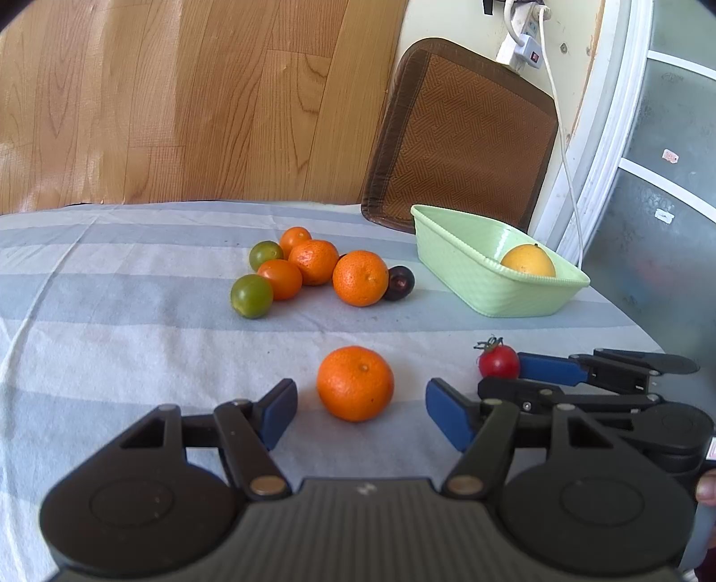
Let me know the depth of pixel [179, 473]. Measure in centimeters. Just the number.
5.9
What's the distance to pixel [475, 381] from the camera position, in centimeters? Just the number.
20.9
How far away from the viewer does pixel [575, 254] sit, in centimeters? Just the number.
59.7
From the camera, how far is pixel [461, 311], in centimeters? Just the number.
28.5
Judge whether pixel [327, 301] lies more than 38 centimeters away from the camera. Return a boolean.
False
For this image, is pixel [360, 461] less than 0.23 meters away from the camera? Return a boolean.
True
